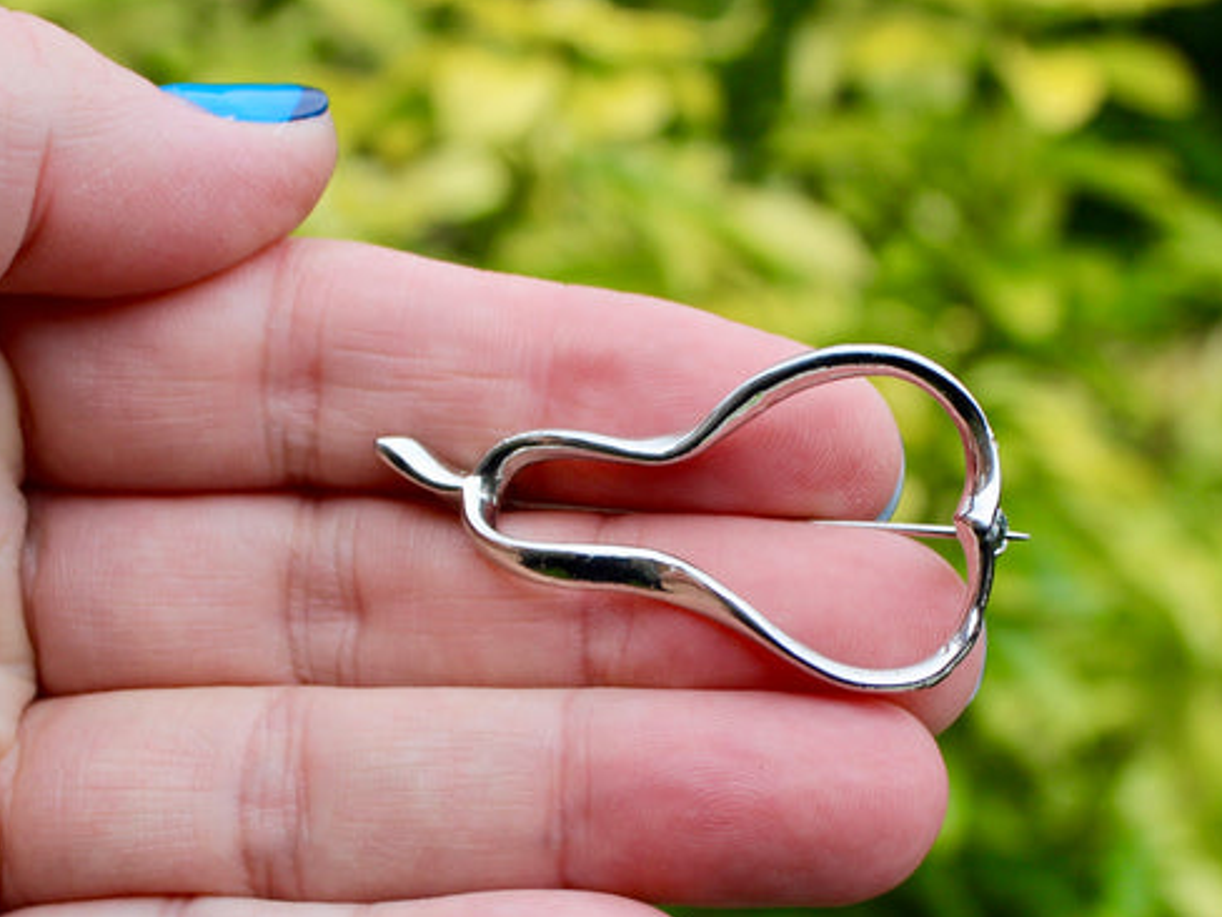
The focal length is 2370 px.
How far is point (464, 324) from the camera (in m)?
0.183
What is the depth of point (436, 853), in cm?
17.6
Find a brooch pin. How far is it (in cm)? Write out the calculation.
Location: (692, 442)
Opposite edges: (376, 447), (1027, 537)
Apparent span = √((1027 − 376)² + (537 − 447)²) = 657 px
Physical span ≈ 4.9 cm
Distance = focal length × physical span / apparent span = 2370 × 4.9 / 657 = 17.7 cm
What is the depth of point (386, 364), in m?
0.185
